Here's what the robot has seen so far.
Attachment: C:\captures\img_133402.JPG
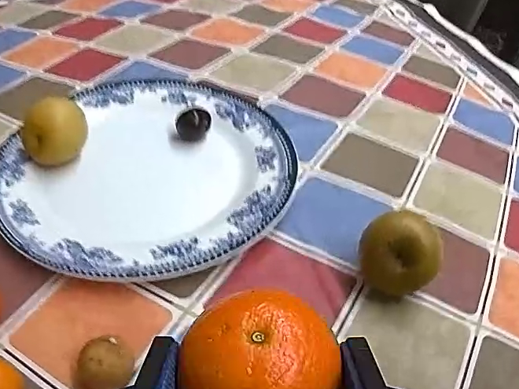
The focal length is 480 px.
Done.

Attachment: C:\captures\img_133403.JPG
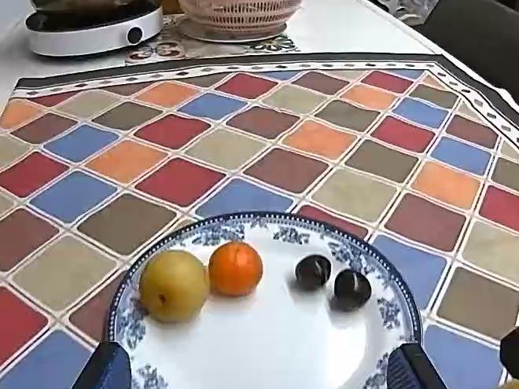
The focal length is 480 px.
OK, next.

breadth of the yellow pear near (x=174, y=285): 0.049 m
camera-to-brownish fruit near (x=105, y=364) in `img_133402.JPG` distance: 0.206 m
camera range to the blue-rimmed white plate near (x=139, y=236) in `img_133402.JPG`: 0.287 m
